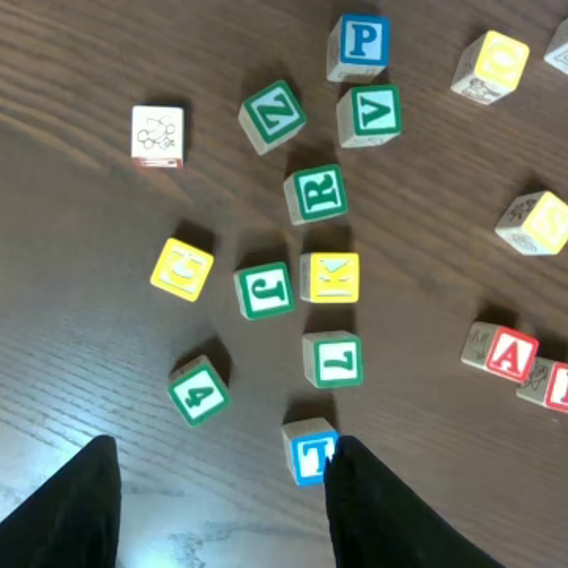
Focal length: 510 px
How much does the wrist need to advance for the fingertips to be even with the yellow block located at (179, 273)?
The yellow block located at (179, 273) is 21 centimeters ahead.

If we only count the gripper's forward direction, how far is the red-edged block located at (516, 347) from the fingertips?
20 centimeters more.

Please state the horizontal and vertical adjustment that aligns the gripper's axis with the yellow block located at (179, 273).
The sideways and vertical offset from the gripper's axis to the yellow block located at (179, 273) is 2 centimeters left and 6 centimeters down.

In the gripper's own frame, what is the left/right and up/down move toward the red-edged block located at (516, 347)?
The in-plane displacement from the gripper axis to the red-edged block located at (516, 347) amounts to 19 centimeters right and 11 centimeters down.

